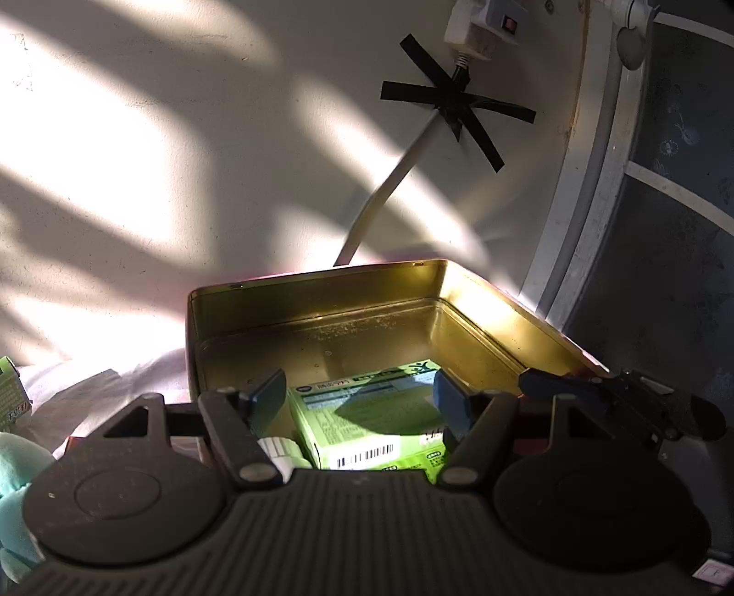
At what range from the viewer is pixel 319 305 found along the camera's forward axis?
37.3 centimetres

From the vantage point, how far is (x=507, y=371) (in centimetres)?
34.6

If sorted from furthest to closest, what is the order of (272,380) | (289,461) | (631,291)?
1. (631,291)
2. (289,461)
3. (272,380)

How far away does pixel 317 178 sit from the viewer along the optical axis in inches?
12.03

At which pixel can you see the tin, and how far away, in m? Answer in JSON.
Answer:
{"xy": [482, 303], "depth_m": 0.385}

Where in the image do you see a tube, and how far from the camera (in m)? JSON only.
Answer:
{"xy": [280, 452], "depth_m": 0.181}

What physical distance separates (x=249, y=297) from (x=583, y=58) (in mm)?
588

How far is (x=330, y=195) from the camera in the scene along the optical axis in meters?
0.32

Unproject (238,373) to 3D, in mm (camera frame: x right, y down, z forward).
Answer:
(-110, 72, 298)

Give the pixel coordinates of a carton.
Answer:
[367, 422]

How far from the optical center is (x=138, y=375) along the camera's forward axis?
273mm

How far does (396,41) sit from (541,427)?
0.33 meters

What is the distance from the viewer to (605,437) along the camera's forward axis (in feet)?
0.21

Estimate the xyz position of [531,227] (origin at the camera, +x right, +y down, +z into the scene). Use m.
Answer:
(0.276, -0.107, 0.489)

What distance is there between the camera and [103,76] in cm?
16.8

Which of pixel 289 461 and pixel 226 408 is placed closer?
pixel 226 408

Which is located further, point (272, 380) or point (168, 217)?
point (168, 217)

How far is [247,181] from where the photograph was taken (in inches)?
10.94

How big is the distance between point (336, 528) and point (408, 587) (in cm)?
1.6

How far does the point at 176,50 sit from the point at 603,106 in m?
0.54
